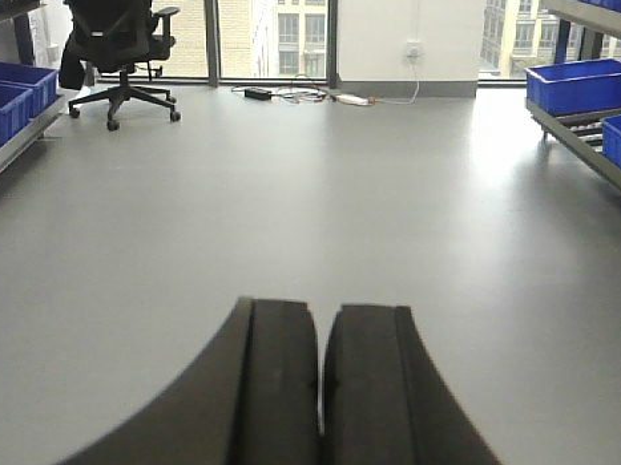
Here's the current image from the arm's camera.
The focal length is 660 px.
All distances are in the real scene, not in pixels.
spatial distance pixel <442, 231> to pixel <341, 106>: 6 ft
camera distance pixel <419, 116> minus pixel <87, 267>: 5 ft
depth reading for pixel <341, 106>: 13 ft
range to pixel <168, 19>: 12 ft
pixel <200, 180> camera range: 9 ft
point-to-point distance pixel <200, 180>–pixel <45, 72>: 3 ft
larger camera distance pixel <45, 72> or pixel <442, 231>: Pixel <45, 72>
